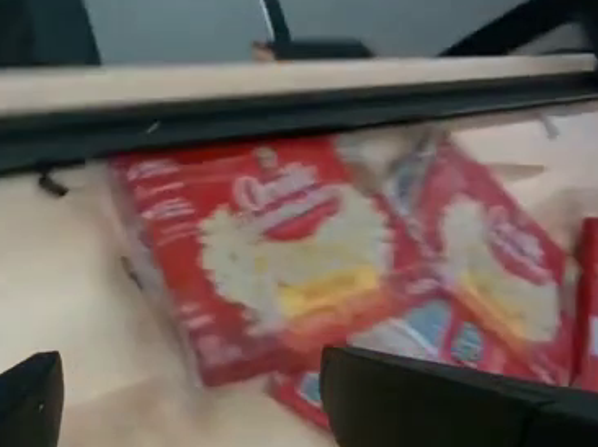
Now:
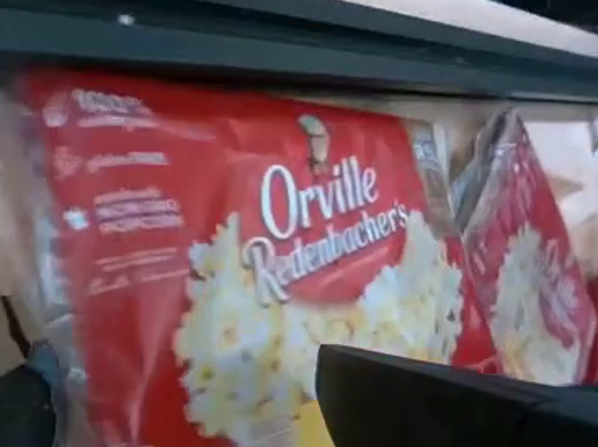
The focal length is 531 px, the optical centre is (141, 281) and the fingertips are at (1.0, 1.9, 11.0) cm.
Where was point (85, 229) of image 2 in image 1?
[148, 219]
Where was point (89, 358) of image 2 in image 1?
[160, 273]
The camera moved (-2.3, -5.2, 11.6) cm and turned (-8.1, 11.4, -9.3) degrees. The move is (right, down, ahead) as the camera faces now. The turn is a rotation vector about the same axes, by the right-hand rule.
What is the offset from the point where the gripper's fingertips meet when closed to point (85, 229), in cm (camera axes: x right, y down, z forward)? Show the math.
Match in image 1: (148, 219)
Lens distortion: small
With the camera's turn undone = (148, 219) rotated by (8.1, -11.4, 9.3) degrees = (57, 133)
Parallax in y = 133 - 229 = -96 px
Pixels from centre = 133 - 281 = -148 px
Depth = (focal length * move down - pixels from centre * move ahead) / parallax = (531 * (-5.2) - (-148) * 11.6) / (-96) = (-2761.2 - (-1716.8)) / (-96) = -1044.4 / (-96) = 10.9 cm
Right of the camera = (x - centre x) * depth / focal length = (85 - 141) * 10.9 / 531 = -1.1 cm
Down from the camera = (y - centre y) * depth / focal length = (229 - 281) * 10.9 / 531 = -1.1 cm
Offset = (right, down, depth) - fingertips = (-1.1, -1.1, 10.9) - (1.0, 1.9, 11.0) = (-2.1, -3.0, -0.1) cm
If I closed now, would that point be between the fingertips? no
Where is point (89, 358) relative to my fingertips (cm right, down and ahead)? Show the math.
Match in image 1: (160, 273)
Lens distortion: small
With the camera's turn undone = (160, 273) rotated by (8.1, -11.4, 9.3) degrees = (61, 191)
Parallax in y = 191 - 358 = -167 px
Pixels from centre = 191 - 281 = -90 px
Depth = (focal length * move down - pixels from centre * move ahead) / parallax = (531 * (-5.2) - (-90) * 11.6) / (-167) = (-2761.2 - (-1044)) / (-167) = -1717.2 / (-167) = 10.3 cm
Right of the camera = (x - centre x) * depth / focal length = (89 - 141) * 10.3 / 531 = -1.0 cm
Down from the camera = (y - centre y) * depth / focal length = (358 - 281) * 10.3 / 531 = 1.5 cm
Offset = (right, down, depth) - fingertips = (-1.0, 1.5, 10.3) - (1.0, 1.9, 11.0) = (-2.0, -0.4, -0.7) cm
If I closed now, would that point be between the fingertips? maybe
